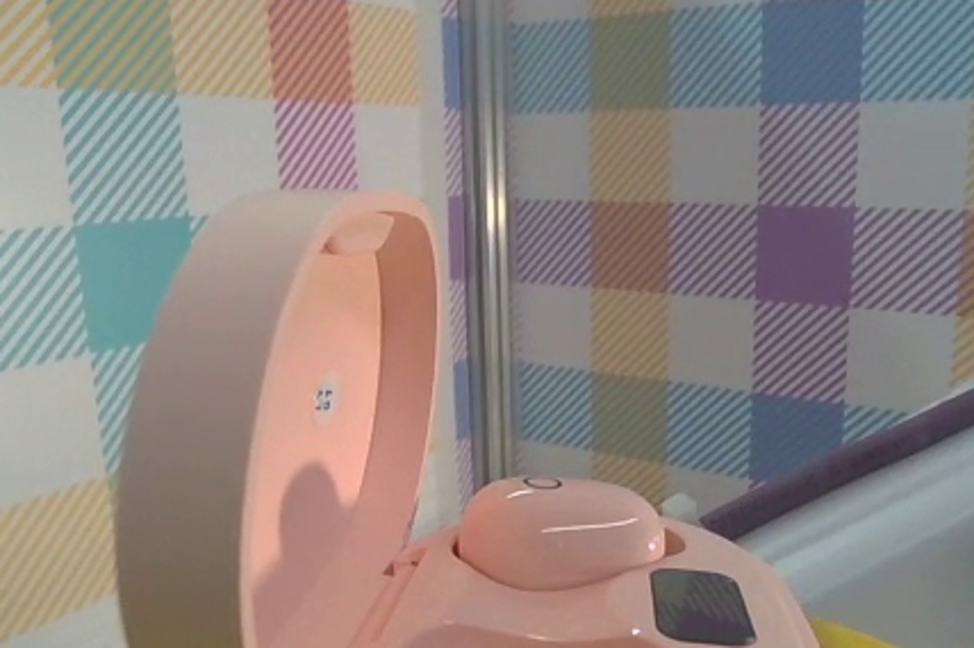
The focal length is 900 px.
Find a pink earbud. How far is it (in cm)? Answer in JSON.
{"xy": [538, 530], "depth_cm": 8.5}
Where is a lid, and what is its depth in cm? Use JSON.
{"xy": [219, 637], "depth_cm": 5.6}
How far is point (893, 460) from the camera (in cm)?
20.5
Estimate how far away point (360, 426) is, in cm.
9.8
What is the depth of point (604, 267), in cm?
91.2
